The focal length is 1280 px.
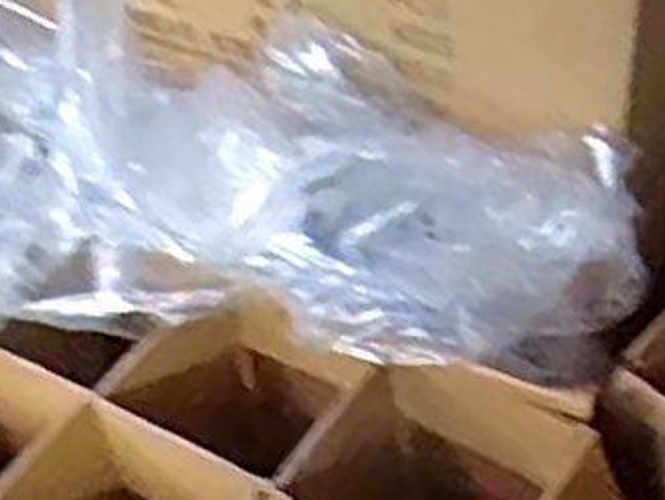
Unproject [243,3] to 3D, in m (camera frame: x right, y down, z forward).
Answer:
(-0.050, -0.140, 0.734)

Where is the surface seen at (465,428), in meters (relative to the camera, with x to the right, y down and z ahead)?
(0.071, 0.095, 0.683)

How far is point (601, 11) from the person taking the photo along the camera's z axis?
60.2 cm

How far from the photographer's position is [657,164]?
4.429 ft

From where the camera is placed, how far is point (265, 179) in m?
0.572

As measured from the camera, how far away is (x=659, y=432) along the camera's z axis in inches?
26.59

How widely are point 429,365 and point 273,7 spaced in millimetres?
224

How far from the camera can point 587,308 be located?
62.2 centimetres

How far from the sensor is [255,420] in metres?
0.812

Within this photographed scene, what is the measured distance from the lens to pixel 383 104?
0.718 meters

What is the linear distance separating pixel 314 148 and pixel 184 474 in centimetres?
17.8

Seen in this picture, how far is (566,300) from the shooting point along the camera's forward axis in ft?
2.045

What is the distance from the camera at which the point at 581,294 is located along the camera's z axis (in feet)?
2.045

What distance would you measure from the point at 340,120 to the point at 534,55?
0.384 feet

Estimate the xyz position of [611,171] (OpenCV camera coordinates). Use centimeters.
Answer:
(14.1, -4.0, 64.4)

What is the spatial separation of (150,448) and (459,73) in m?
0.251
